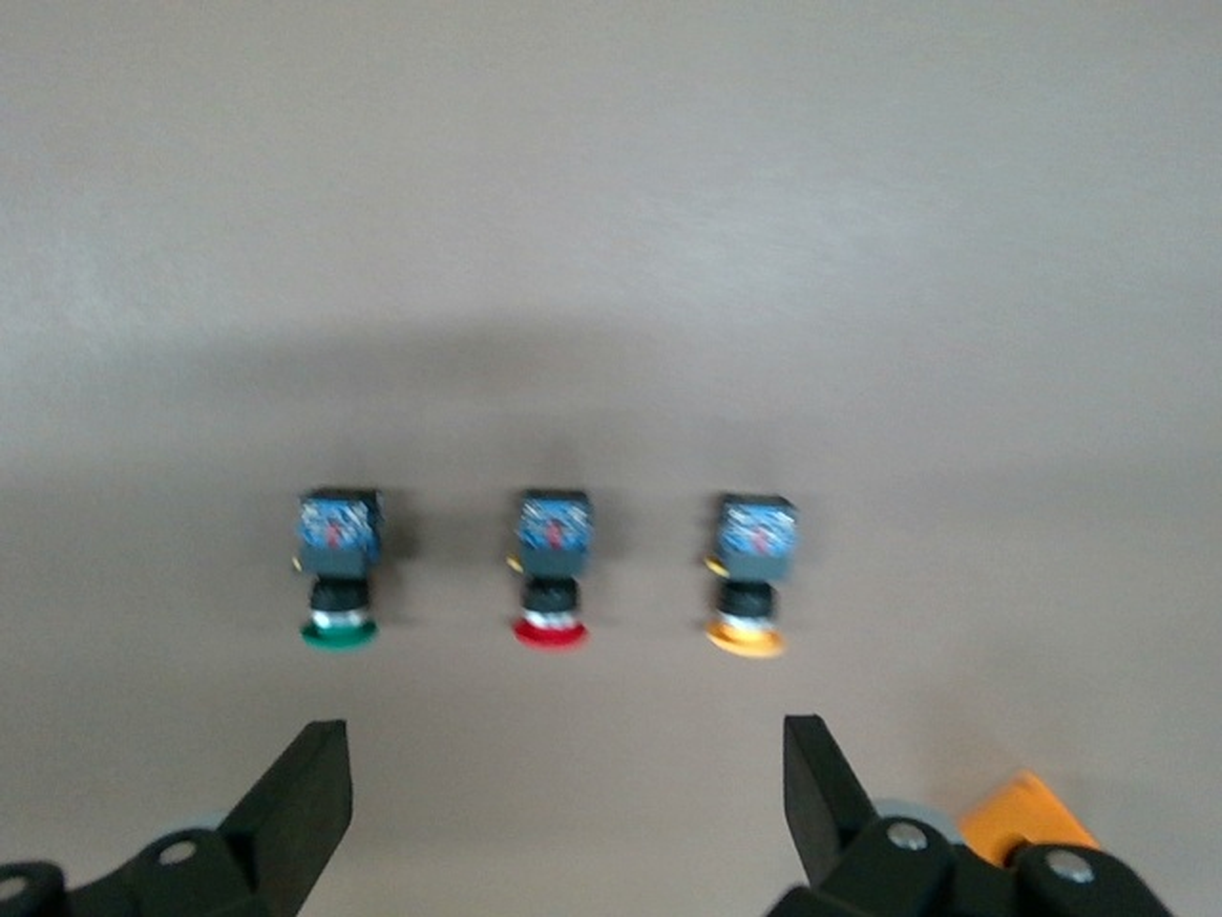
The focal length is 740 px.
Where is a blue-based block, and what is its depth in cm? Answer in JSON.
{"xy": [558, 516], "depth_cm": 35.8}
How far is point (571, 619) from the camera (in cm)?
37.4
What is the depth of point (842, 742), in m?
0.416
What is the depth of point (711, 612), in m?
0.398
